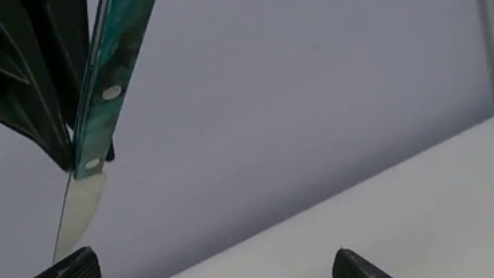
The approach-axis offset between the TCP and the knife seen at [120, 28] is 4.7 centimetres.
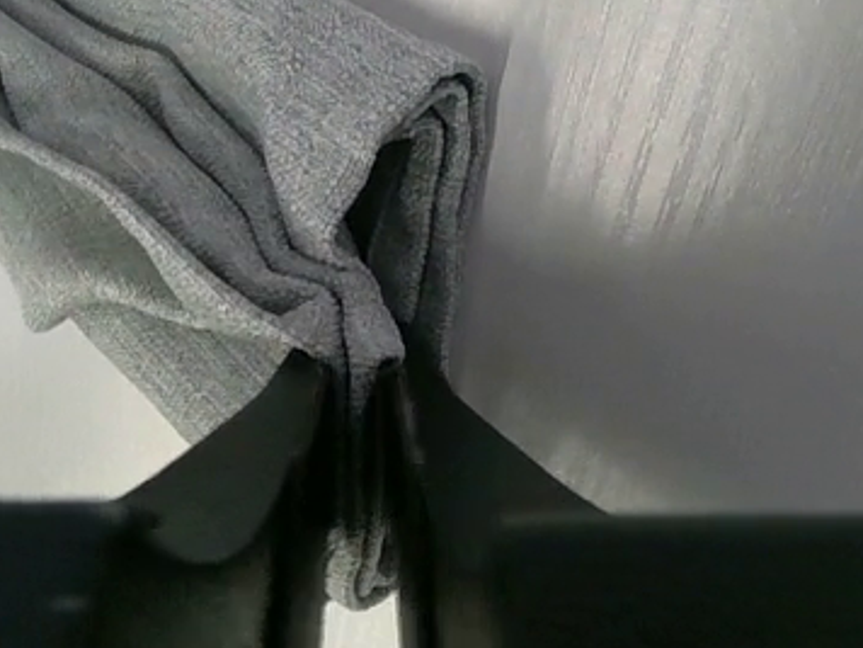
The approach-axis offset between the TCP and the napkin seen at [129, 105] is 4.5 centimetres.
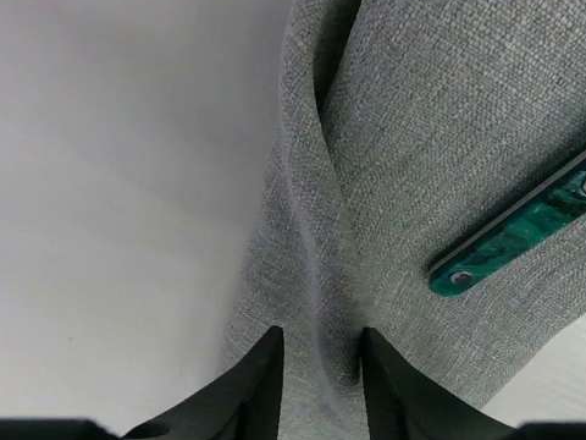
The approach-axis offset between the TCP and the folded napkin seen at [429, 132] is 1.5 centimetres.
